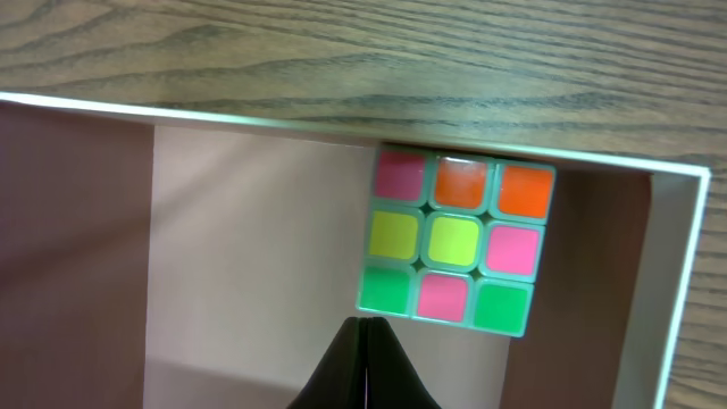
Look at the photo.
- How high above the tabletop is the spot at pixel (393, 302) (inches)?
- 2.3 inches
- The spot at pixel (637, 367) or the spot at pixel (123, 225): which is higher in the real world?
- the spot at pixel (637, 367)
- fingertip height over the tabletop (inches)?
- 3.3 inches
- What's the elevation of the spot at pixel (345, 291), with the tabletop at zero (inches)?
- 0.0 inches
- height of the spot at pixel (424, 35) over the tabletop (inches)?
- 0.0 inches
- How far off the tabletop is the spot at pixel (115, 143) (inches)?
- 1.2 inches
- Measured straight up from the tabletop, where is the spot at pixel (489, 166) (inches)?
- 2.4 inches
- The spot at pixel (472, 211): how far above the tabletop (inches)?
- 2.4 inches
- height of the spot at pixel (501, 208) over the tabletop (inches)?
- 2.4 inches
